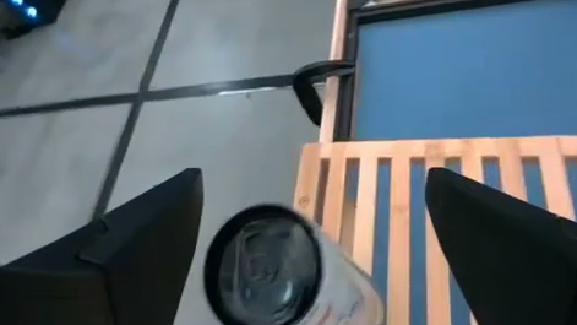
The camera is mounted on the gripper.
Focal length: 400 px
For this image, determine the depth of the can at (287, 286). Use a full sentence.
The photo places the can at (287, 286) at a depth of 16 cm.
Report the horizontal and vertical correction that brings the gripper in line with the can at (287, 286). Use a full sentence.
For the TCP to aim directly at the can at (287, 286), the required in-plane correction is 1 cm to the left and 6 cm down.
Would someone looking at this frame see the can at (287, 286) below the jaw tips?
Yes.
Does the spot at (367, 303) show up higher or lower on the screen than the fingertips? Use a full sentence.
In the photo, the spot at (367, 303) appears lower than the fingertips.
